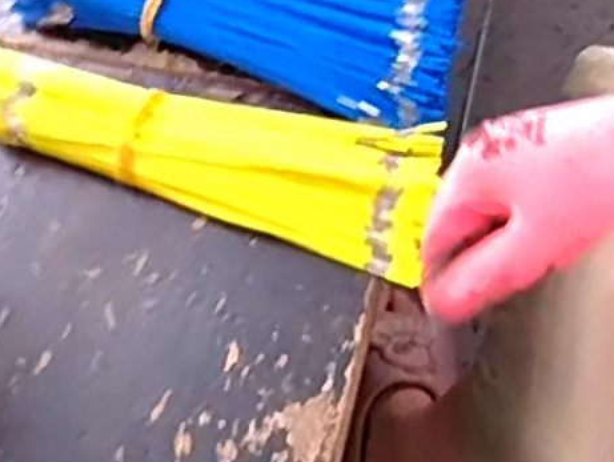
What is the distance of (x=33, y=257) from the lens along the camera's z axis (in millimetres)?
475

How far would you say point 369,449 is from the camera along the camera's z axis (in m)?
0.755

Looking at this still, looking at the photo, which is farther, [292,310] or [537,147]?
[292,310]

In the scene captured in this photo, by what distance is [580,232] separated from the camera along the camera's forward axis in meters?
0.370

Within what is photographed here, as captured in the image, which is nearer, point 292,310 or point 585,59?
point 292,310

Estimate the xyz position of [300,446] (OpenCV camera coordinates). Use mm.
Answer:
(-1, 92, 413)

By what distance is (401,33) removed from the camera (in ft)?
1.528

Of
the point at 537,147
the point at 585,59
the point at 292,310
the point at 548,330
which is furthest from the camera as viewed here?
the point at 585,59

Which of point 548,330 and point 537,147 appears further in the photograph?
point 548,330

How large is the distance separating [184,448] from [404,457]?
0.357 metres

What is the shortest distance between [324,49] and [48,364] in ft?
0.649

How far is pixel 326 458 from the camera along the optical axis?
1.346 ft

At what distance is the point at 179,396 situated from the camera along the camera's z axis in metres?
0.434

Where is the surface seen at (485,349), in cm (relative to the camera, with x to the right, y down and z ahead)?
(11.8, 7.8, 60.3)

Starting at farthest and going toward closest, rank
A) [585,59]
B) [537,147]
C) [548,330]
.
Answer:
[585,59] → [548,330] → [537,147]

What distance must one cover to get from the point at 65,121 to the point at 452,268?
8.19 inches

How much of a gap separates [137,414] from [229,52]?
18.3 centimetres

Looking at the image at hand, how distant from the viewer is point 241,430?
42.2cm

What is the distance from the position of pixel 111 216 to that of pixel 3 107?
2.97 inches

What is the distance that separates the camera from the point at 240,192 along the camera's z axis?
45.6cm

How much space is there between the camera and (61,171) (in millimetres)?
489

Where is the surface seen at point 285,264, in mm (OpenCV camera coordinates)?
(-9, 15, 453)

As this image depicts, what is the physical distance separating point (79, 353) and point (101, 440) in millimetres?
42
